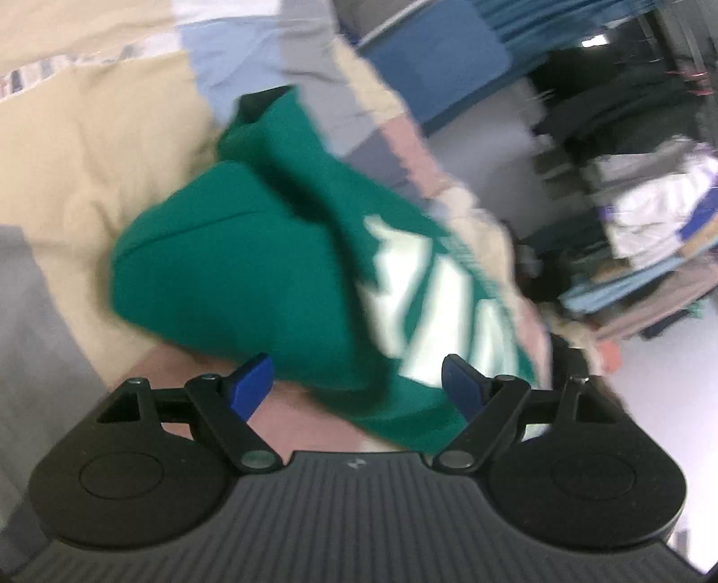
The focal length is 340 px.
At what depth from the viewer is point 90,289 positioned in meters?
0.15

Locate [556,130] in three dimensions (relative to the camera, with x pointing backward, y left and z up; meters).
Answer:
(-1.077, -0.788, 0.616)

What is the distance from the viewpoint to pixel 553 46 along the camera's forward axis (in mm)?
1426

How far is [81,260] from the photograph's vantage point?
0.15 m

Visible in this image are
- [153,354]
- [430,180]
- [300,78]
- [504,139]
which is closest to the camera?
[153,354]

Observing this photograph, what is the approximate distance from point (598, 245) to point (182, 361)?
1.87 meters

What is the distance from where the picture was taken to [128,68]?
0.669ft

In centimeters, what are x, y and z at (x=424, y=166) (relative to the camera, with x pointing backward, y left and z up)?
(-66.2, -13.6, 24.4)

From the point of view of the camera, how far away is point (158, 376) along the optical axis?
0.545ft

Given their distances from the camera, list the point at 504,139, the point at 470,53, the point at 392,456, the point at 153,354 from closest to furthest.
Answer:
1. the point at 392,456
2. the point at 153,354
3. the point at 470,53
4. the point at 504,139

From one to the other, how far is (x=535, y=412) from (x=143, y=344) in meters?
0.20

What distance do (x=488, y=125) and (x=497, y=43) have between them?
3.612 ft

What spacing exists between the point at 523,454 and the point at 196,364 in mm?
189

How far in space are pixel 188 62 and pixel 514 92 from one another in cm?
218.5

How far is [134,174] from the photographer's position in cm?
19.8

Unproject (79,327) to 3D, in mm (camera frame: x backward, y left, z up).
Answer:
(-137, 154, -24)

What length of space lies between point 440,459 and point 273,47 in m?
0.49

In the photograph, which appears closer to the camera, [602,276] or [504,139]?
[602,276]

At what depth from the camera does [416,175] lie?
606mm

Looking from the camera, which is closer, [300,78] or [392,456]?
[392,456]

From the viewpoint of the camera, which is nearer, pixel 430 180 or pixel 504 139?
pixel 430 180

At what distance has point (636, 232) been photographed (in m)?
1.11

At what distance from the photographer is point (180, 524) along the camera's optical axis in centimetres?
3.8
